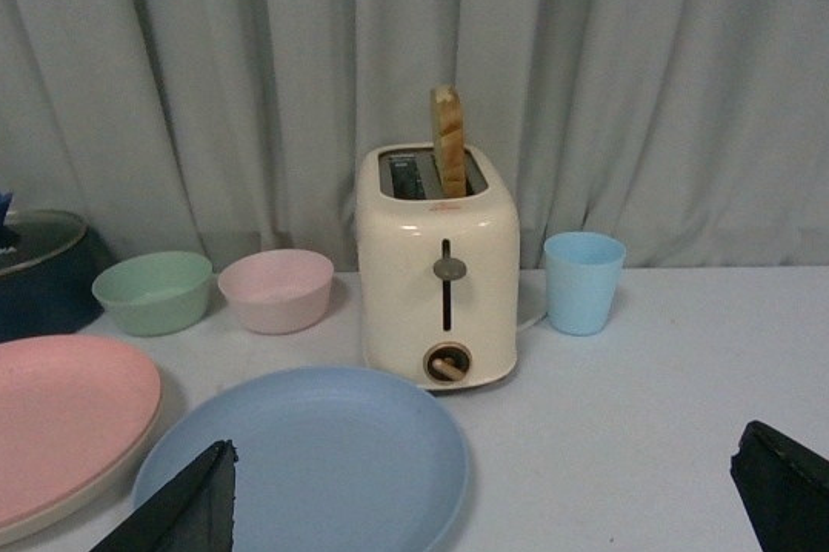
- How do I get my jaws over to the blue plate at x=312, y=482? Need all three directions. Spell it out.
- left: eight centimetres, down: twenty-six centimetres and forward: twenty-four centimetres
